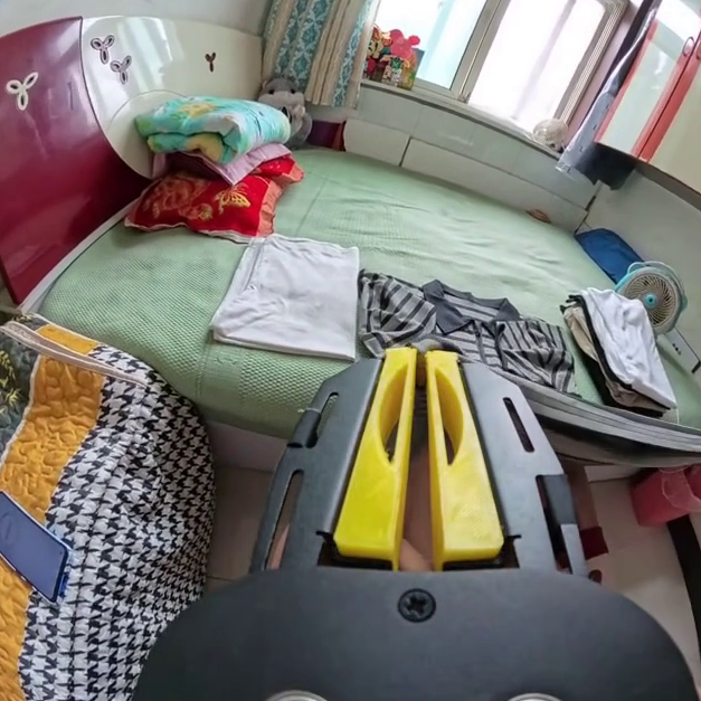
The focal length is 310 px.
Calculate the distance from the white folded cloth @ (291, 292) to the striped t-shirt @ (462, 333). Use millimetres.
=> 426 mm
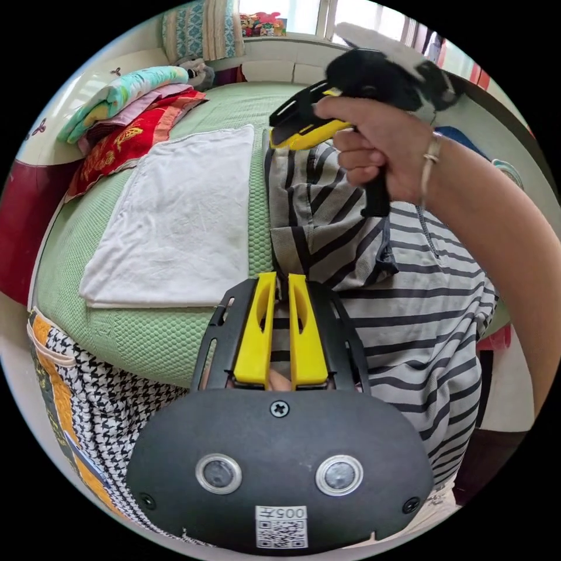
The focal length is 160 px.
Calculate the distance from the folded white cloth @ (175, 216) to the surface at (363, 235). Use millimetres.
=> 270 mm
